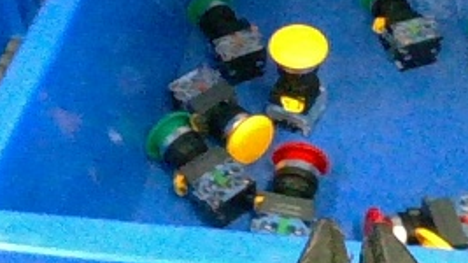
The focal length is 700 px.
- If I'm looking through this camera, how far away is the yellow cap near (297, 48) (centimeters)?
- Around 50.0 cm
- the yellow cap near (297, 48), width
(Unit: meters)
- Around 0.043 m
